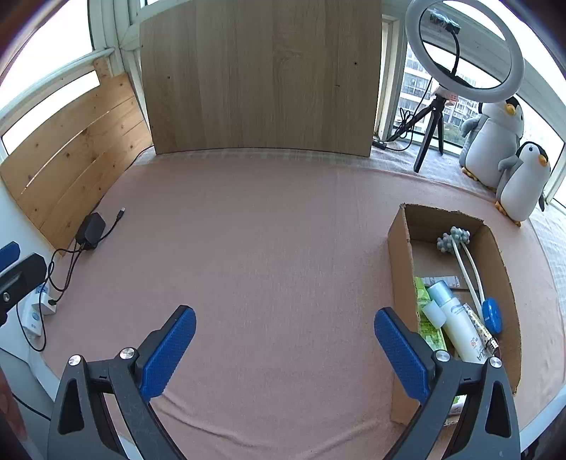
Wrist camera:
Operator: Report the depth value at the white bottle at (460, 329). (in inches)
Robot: approx. 7 inches
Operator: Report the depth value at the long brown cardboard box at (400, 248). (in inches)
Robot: approx. 9 inches
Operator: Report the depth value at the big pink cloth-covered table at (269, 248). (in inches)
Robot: approx. 12 inches
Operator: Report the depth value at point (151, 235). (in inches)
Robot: approx. 13 inches
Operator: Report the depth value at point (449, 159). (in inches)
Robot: approx. 18 inches
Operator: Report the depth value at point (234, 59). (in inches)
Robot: approx. 13 inches
